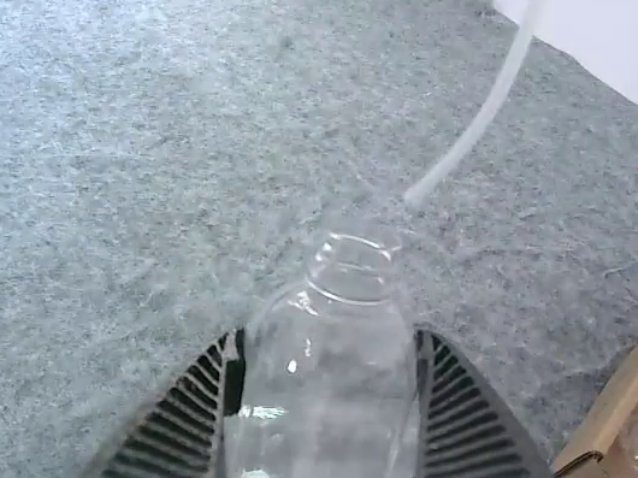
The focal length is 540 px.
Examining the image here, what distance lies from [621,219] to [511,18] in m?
0.238

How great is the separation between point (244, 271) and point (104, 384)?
0.086 m

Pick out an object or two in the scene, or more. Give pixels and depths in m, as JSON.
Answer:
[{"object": "limp dip tube", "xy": [486, 104], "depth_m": 0.408}]

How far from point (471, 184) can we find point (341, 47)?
0.538ft

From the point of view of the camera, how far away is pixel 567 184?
1.194 ft

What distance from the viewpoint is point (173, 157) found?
34.2 cm

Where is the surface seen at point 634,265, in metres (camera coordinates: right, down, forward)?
(0.196, 0.016, 0.327)

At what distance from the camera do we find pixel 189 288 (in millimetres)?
287

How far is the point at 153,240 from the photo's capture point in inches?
11.92

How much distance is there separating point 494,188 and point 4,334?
0.947 ft

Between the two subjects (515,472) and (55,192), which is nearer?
(515,472)

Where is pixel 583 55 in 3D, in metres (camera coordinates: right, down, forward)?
(0.230, -0.159, 0.461)

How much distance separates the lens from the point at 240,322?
27.7 cm

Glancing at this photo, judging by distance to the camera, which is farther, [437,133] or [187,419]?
[437,133]

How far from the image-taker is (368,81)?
409 mm

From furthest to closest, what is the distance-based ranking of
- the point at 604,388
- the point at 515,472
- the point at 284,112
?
the point at 284,112 → the point at 604,388 → the point at 515,472

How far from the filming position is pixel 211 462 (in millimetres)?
87

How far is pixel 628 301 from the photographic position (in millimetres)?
310
